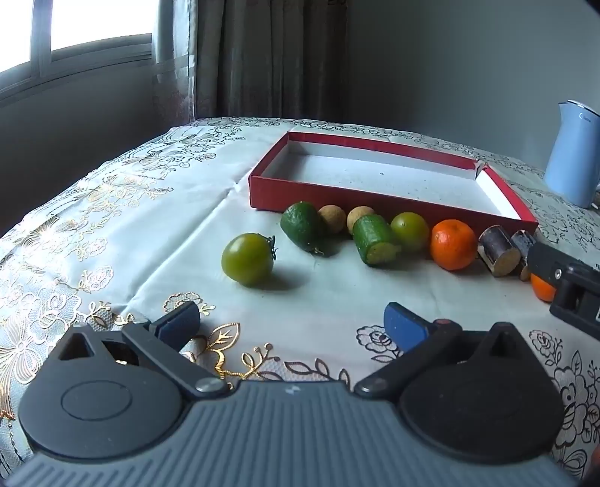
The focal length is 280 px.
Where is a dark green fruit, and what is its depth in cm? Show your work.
Location: (303, 224)
Edges: (287, 208), (321, 242)
Size in the image = sqrt((321 - 287)^2 + (242 - 208)^2) = 48 px
Physical size: about 3.7 cm
Depth = focal length * physical size / size in the image = 280 * 3.7 / 48 = 21.6 cm
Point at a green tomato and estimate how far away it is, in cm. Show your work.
Location: (246, 259)
Edges: (243, 285), (252, 233)
Size in the image = sqrt((252 - 243)^2 + (285 - 233)^2) = 53 px
Physical size: about 3.4 cm
Depth = focal length * physical size / size in the image = 280 * 3.4 / 53 = 18.0 cm
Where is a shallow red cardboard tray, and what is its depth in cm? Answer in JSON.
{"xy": [392, 178], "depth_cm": 34.4}
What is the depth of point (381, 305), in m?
0.17
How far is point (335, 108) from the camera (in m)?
1.26
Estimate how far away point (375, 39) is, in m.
1.01
